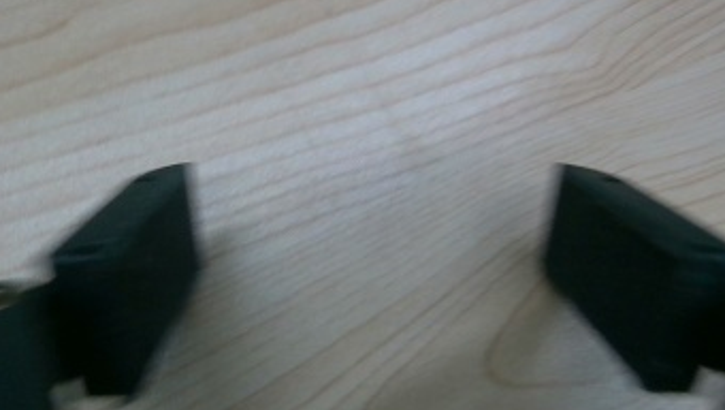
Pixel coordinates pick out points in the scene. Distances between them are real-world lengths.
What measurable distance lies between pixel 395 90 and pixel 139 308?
3.32 inches

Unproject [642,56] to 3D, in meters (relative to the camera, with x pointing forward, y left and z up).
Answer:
(0.132, -0.078, 0.041)

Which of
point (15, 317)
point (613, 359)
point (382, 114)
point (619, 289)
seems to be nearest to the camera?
point (15, 317)

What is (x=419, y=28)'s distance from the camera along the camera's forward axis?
0.439 feet

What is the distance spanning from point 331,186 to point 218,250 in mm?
31

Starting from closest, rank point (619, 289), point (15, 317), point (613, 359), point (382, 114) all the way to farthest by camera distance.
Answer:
point (15, 317) → point (619, 289) → point (613, 359) → point (382, 114)

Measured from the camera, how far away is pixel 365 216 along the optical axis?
0.361ft

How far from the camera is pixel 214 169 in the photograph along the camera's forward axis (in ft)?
0.372

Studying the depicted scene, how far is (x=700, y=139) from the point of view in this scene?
12.2 centimetres

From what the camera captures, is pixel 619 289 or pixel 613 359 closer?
pixel 619 289

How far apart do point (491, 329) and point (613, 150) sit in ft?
0.189

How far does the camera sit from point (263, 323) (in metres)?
0.099

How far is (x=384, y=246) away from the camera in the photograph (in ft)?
0.352

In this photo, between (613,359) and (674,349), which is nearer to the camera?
(674,349)

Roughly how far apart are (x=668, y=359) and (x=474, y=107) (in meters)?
0.075

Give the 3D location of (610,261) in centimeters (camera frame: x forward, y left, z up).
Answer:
(7.6, -4.0, -0.9)

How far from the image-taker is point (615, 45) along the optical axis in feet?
0.439

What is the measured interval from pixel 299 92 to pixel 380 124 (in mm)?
24

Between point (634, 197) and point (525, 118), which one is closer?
point (634, 197)

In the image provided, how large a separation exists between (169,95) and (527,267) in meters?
0.100

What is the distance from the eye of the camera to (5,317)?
0.179 feet

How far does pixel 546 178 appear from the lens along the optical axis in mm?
116

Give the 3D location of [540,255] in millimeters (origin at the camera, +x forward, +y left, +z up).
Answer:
(107, -41, -11)
